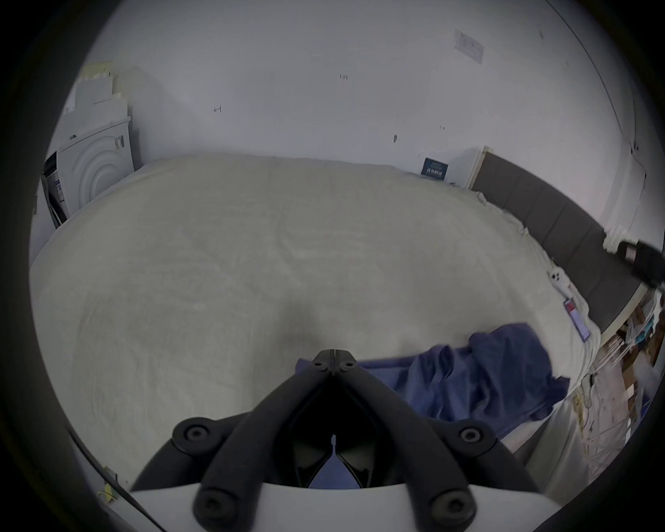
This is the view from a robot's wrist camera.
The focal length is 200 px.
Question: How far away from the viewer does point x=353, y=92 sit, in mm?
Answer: Roughly 764 mm.

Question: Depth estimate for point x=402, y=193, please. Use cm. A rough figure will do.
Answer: 67 cm, roughly.

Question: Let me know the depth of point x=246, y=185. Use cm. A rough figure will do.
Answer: It's about 53 cm away.

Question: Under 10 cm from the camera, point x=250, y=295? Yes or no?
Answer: no

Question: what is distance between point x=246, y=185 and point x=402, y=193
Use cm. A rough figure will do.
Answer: Estimated: 53 cm.

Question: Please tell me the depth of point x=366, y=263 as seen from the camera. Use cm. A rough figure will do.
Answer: Maybe 35 cm.

